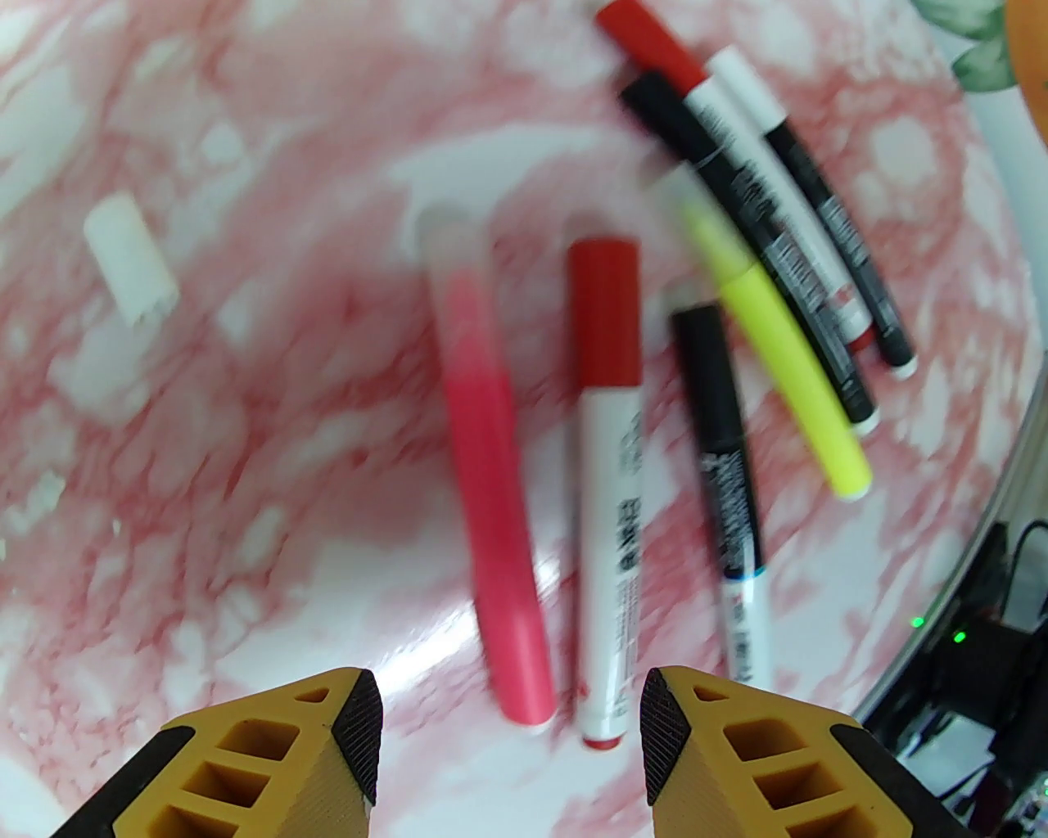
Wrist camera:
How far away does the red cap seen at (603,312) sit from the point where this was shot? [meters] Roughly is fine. 0.13 meters
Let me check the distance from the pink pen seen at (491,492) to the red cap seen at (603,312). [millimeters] 51 millimeters
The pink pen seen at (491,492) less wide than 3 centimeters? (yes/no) yes
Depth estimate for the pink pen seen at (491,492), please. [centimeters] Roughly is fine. 13 centimeters
